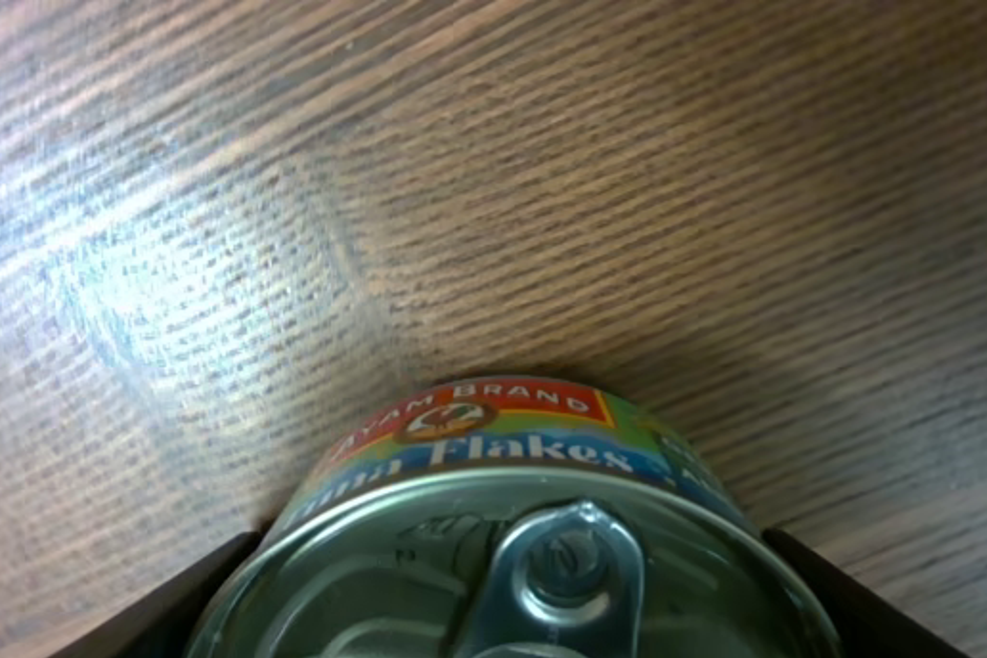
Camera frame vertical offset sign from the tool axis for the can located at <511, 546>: up
